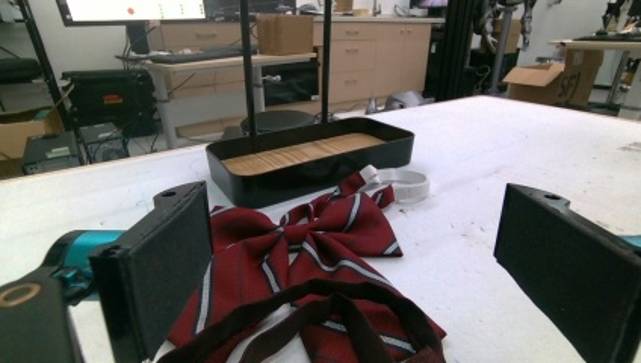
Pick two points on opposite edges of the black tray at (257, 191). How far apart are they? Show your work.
Actual size ≈ 19.6 cm
Edge pixels: (214, 178), (412, 143)
Size in pixels = sqrt((412 - 214)^2 + (178 - 143)^2) = 201 px
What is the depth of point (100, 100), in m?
2.281
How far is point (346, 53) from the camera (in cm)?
301.5
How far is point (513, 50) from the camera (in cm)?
363.8
